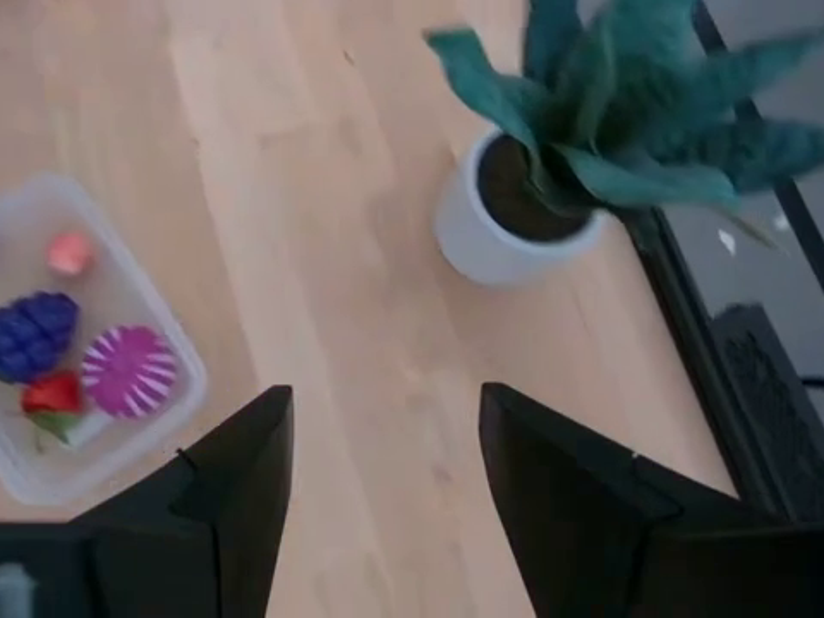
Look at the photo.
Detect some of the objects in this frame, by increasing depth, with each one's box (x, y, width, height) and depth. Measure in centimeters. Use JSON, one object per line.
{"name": "purple striped candy", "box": [81, 326, 98, 93], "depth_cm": 31.7}
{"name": "red strawberry", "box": [21, 371, 61, 72], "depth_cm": 32.0}

